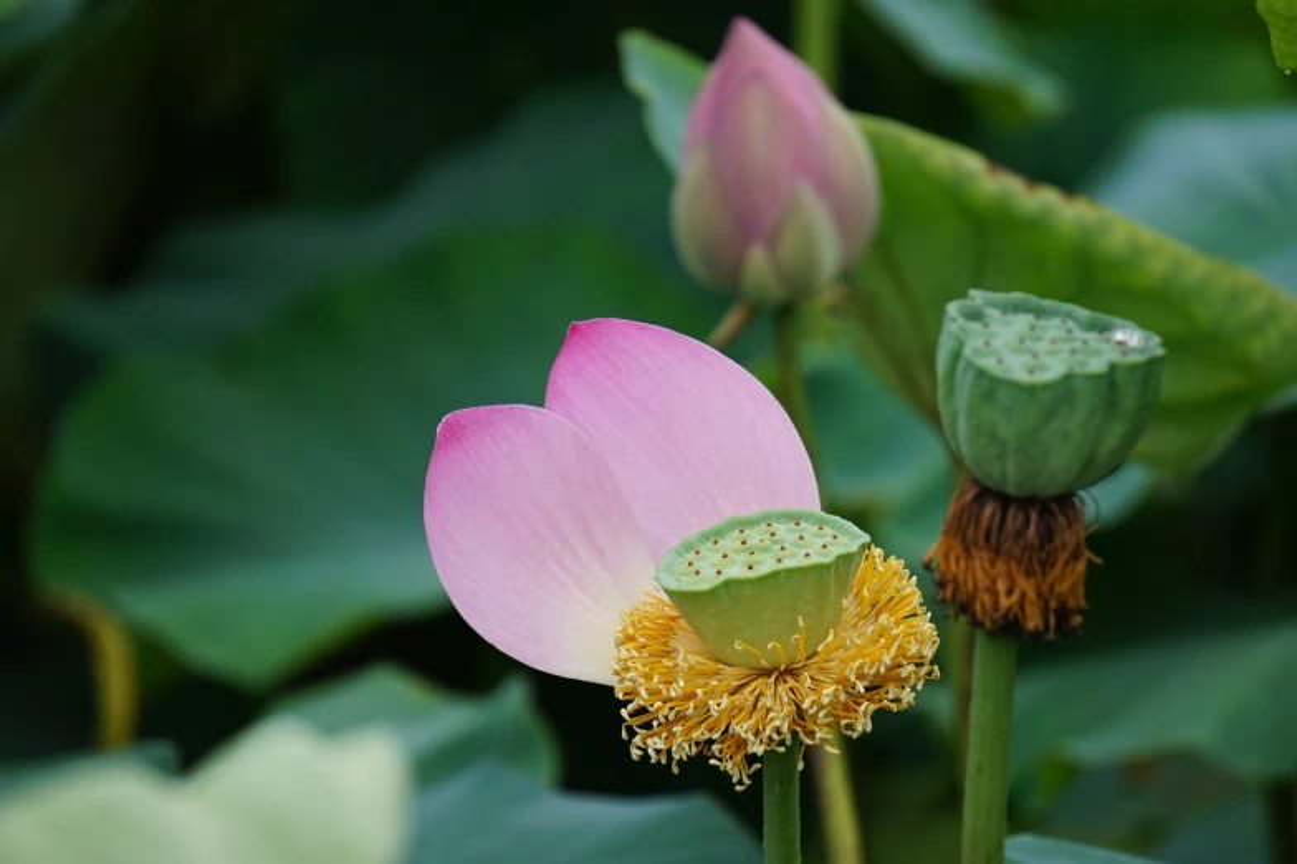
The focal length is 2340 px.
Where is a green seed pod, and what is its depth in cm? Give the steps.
Position in the image: (1043, 391)
Edge pixels: (937, 371), (1152, 411)
Apparent span = √((1152 - 937)² + (411 - 371)²) = 219 px
True span ≈ 5.2 cm
Distance from the camera = focal length · true span / apparent span = 2340 · 5.2 / 219 = 55.6 cm
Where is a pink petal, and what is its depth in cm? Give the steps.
Position in the image: (533, 538)
Edge pixels: (470, 409), (603, 681)
Apparent span = √((603 - 470)² + (681 - 409)²) = 303 px
True span ≈ 7.0 cm
Distance from the camera = focal length · true span / apparent span = 2340 · 7.0 / 303 = 54.1 cm
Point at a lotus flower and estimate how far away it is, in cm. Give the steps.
Position in the image: (622, 513)
Edge pixels: (469, 409), (871, 712)
Apparent span = √((871 - 469)² + (712 - 409)²) = 503 px
True span ≈ 11.7 cm
Distance from the camera = focal length · true span / apparent span = 2340 · 11.7 / 503 = 54.4 cm
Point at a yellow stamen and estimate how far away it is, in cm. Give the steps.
Position in the image: (776, 692)
Edge pixels: (624, 712), (935, 639)
Apparent span = √((935 - 624)² + (712 - 639)²) = 319 px
True span ≈ 7.3 cm
Distance from the camera = focal length · true span / apparent span = 2340 · 7.3 / 319 = 53.5 cm
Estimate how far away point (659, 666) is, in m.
0.535
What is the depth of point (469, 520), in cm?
53.9
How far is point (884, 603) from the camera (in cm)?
54.2
